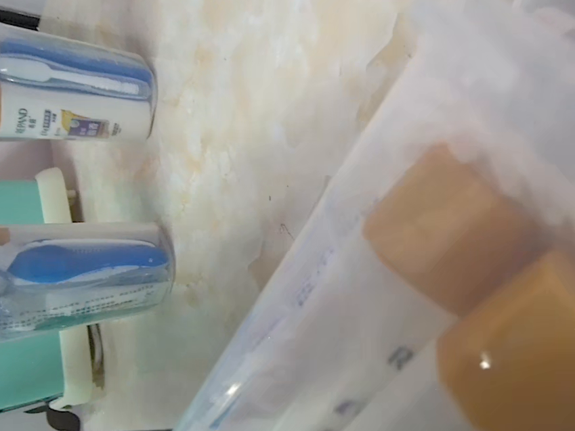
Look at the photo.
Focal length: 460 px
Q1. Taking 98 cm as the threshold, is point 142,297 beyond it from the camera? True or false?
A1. false

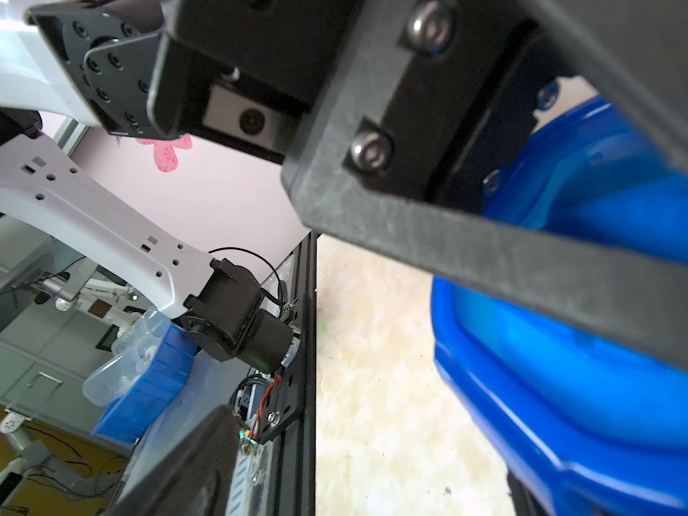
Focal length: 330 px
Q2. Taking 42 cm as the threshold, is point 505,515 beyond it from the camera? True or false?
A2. false

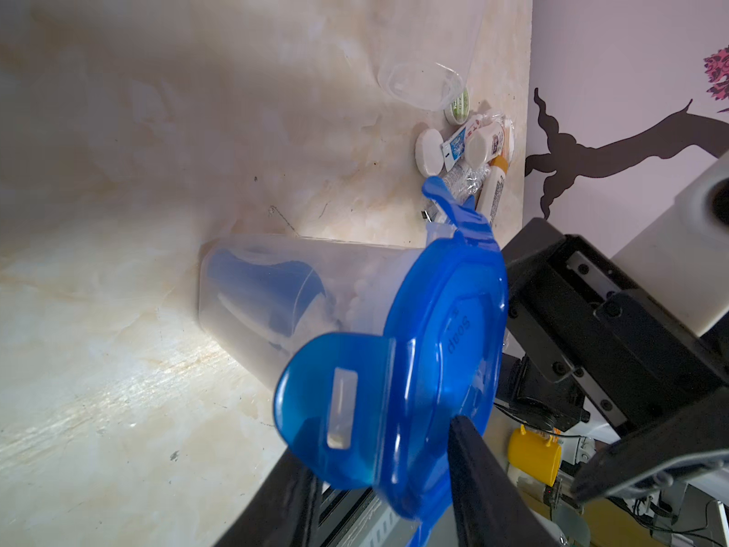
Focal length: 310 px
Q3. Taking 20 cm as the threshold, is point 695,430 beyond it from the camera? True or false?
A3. false

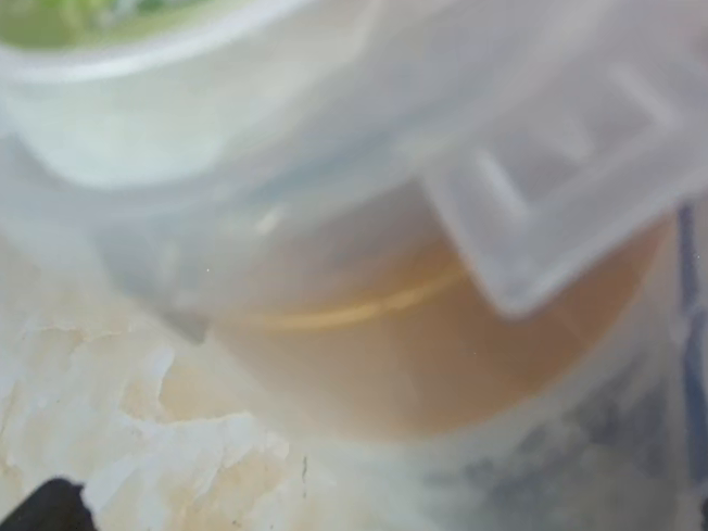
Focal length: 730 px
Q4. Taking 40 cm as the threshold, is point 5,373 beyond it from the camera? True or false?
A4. false

